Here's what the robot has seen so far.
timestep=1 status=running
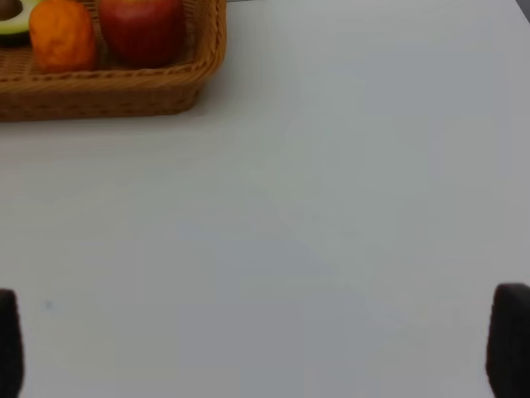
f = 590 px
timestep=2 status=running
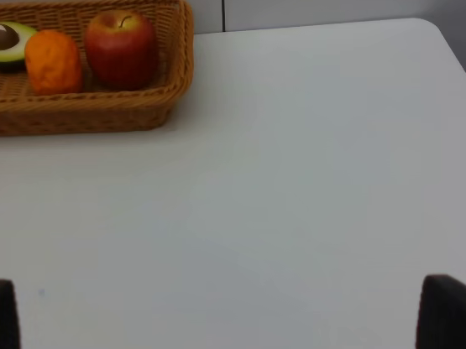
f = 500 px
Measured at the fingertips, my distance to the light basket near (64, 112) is 42.3 cm.
